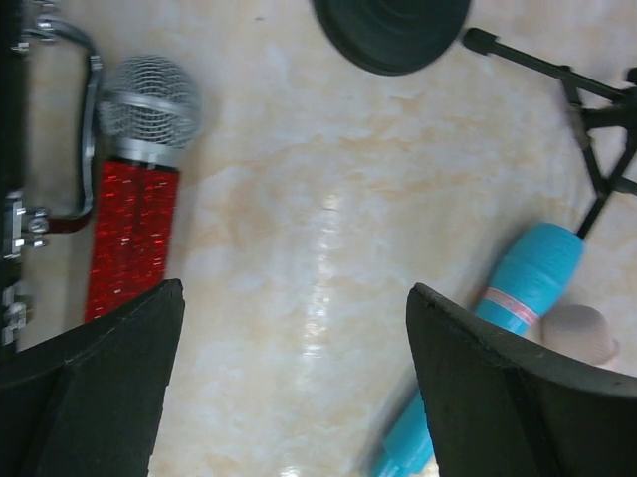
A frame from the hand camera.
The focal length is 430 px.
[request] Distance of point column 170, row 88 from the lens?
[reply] 19.9 cm
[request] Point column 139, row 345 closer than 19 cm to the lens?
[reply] yes
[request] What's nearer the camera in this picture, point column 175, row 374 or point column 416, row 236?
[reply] point column 175, row 374
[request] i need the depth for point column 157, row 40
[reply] 23.3 cm
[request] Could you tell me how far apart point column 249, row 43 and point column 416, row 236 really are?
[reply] 16.9 cm
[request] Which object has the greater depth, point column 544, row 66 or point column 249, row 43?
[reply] point column 544, row 66
